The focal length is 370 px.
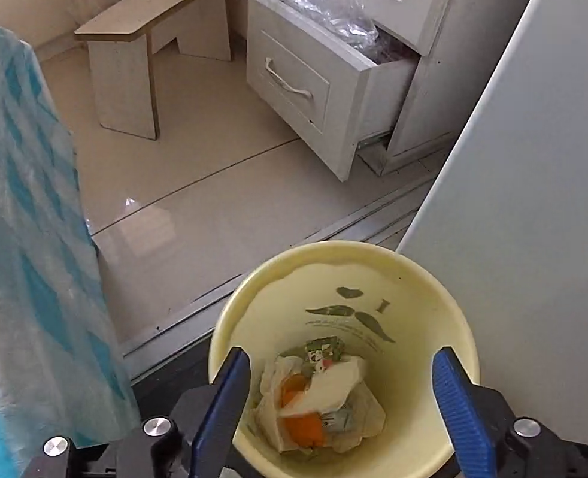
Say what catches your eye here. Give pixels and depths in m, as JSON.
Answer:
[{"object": "pale yellow plastic waste bin", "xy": [246, 318], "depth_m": 0.311}]

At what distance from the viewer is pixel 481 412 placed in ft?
0.24

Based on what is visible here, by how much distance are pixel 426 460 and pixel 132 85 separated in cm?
75.5

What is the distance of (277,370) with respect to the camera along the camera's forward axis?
1.491 ft

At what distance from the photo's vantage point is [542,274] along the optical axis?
26.5 centimetres

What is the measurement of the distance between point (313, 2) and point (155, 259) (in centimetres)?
47.2

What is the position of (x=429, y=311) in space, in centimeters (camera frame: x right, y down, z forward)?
(12.5, 6.7, 32.2)

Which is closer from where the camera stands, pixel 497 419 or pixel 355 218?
pixel 497 419

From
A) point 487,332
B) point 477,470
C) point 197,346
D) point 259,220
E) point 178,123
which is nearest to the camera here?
point 477,470

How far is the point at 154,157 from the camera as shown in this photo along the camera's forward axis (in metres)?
0.71

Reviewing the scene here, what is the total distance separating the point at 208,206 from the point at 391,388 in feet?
1.42

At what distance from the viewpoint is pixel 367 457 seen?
36.3cm

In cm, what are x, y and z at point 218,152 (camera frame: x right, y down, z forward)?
(-15.3, -17.4, 72.2)

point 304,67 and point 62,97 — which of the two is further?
point 62,97

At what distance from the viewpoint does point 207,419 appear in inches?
3.10

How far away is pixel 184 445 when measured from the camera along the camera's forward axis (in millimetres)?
70

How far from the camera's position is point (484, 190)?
0.29m

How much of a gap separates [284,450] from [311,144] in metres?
0.47
